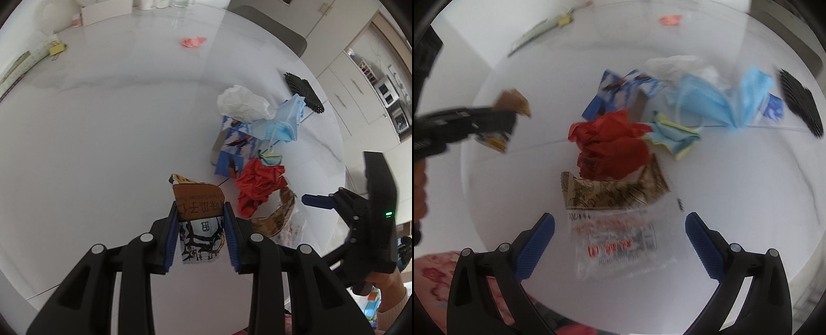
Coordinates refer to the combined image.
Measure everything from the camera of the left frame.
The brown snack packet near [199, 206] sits 11.0cm from the camera.
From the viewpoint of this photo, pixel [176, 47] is 30.7cm away.
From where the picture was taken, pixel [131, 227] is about 17.1cm away.
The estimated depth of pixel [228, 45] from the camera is 37.0cm.
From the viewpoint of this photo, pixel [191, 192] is 11.3cm away.
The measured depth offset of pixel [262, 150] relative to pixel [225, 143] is 5.5cm.
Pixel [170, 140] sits 22.2cm from the camera.
